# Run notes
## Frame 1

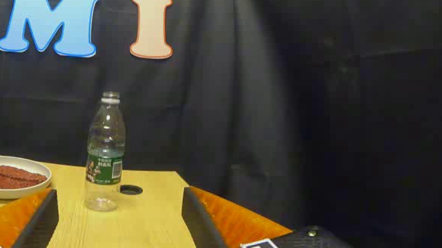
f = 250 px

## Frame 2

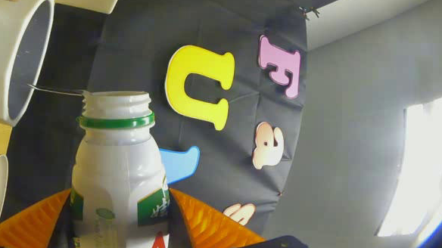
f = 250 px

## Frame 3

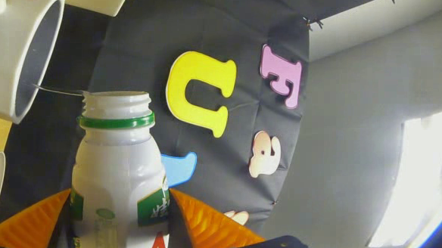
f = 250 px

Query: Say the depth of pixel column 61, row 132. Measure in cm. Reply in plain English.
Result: From where the picture was taken, pixel column 61, row 132 is about 59.6 cm away.
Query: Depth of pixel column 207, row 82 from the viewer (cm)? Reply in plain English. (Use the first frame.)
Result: Relative to the camera, pixel column 207, row 82 sits at a depth of 90.1 cm.
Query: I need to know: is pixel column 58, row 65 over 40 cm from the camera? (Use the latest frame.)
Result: Yes.
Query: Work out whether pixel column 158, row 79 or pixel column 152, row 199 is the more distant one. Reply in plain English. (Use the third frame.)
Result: Between pixel column 158, row 79 and pixel column 152, row 199, the one lying at greater depth is pixel column 158, row 79.
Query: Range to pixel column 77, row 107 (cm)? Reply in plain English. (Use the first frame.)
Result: Seen from the camera, pixel column 77, row 107 lies at a depth of 68.8 cm.
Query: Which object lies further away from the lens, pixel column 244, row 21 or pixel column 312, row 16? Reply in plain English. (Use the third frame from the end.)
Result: Between pixel column 244, row 21 and pixel column 312, row 16, the greater distance from the camera belongs to pixel column 244, row 21.
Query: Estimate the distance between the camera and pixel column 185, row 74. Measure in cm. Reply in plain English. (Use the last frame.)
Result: In camera coordinates, pixel column 185, row 74 has a depth of 78.6 cm.
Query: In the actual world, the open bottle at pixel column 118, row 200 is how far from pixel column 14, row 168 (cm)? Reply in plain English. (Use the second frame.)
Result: The straight-line distance between the open bottle at pixel column 118, row 200 and pixel column 14, row 168 is 69.0 cm.
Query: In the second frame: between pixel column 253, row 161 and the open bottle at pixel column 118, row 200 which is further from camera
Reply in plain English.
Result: Out of pixel column 253, row 161 and the open bottle at pixel column 118, row 200, the one further from the camera is pixel column 253, row 161.
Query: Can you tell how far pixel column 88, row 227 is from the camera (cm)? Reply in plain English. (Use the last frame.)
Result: The camera sees pixel column 88, row 227 at a depth of 10.3 cm.
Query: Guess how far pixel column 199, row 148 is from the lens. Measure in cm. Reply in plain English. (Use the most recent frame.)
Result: The z-distance from the camera to pixel column 199, row 148 is 84.6 cm.
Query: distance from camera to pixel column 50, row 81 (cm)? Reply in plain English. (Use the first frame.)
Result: The image puts pixel column 50, row 81 at a depth of 63.1 cm.
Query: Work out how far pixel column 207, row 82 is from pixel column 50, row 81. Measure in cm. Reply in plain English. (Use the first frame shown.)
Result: The distance from pixel column 207, row 82 to pixel column 50, row 81 is 54.7 cm.
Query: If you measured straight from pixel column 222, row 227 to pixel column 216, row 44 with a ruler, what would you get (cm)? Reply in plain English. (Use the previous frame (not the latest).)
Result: The actual distance between pixel column 222, row 227 and pixel column 216, row 44 is close to 81.2 cm.
